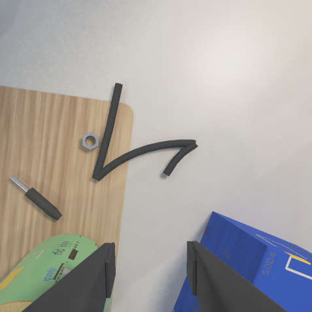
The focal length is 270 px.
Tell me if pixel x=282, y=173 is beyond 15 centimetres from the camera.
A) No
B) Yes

B

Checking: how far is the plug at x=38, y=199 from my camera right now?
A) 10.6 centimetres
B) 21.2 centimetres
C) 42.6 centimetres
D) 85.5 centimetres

B

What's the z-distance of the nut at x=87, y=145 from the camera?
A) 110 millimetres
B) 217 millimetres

B

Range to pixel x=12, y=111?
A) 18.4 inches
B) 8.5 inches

B

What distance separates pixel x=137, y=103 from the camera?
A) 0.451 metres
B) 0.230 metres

B

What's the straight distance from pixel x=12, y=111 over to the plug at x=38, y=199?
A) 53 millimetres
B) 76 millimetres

B

